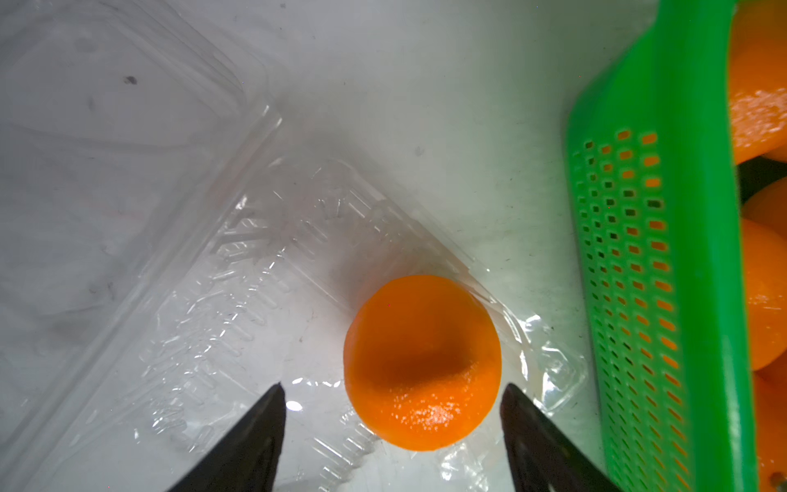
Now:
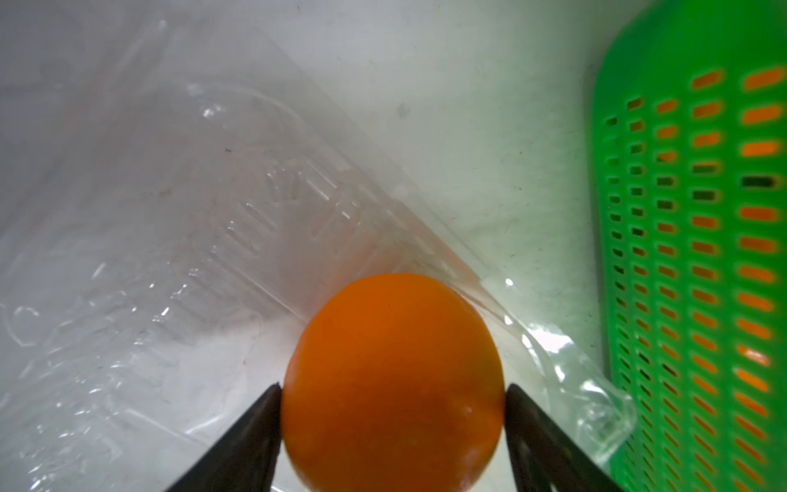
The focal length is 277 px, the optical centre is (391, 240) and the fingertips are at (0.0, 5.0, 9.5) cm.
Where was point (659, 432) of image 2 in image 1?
[627, 400]
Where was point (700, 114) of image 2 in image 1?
[623, 156]
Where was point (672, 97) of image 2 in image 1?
[608, 143]
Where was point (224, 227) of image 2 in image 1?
[290, 238]
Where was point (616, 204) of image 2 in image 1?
[585, 219]
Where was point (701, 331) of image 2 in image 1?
[639, 311]
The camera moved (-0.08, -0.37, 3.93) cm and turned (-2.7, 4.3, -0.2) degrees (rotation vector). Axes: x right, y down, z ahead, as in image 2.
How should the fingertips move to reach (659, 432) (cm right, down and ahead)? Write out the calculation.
Match in image 1: (627, 400)
Lens distortion: small
Without the rotation = (627, 400) rotated by (2.7, -4.3, 0.2) degrees = (588, 375)
Shift in x = 588 - 659 = -71 px
Pixels from centre = 588 - 391 = 197 px
Depth = (focal length * move right - pixels from centre * move ahead) / shift = (277 * (-0.08) - 197 * 3.93) / (-71) = (-22.16 - 774.21) / (-71) = -796.37 / (-71) = 11.2 cm
Right of the camera ≈ 10.9 cm
Down from the camera ≈ 7.3 cm
Offset = (right, down, depth) - fingertips = (10.9, 7.3, 11.2) - (0.0, 5.0, 9.5) = (10.9, 2.3, 1.7) cm
Between the fingers? no
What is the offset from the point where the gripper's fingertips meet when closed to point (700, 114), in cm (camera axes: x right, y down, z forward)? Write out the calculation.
Match in image 1: (623, 156)
Lens distortion: small
Without the rotation = (623, 156) rotated by (2.7, -4.3, 0.2) degrees = (593, 148)
Shift in x = 593 - 700 = -107 px
Pixels from centre = 593 - 391 = 202 px
Depth = (focal length * move right - pixels from centre * move ahead) / shift = (277 * (-0.08) - 202 * 3.93) / (-107) = (-22.16 - 793.86) / (-107) = -816.02 / (-107) = 7.6 cm
Right of the camera ≈ 8.5 cm
Down from the camera ≈ -3.3 cm
Offset = (right, down, depth) - fingertips = (8.5, -3.3, 7.6) - (0.0, 5.0, 9.5) = (8.5, -8.3, -1.9) cm
Between the fingers? no
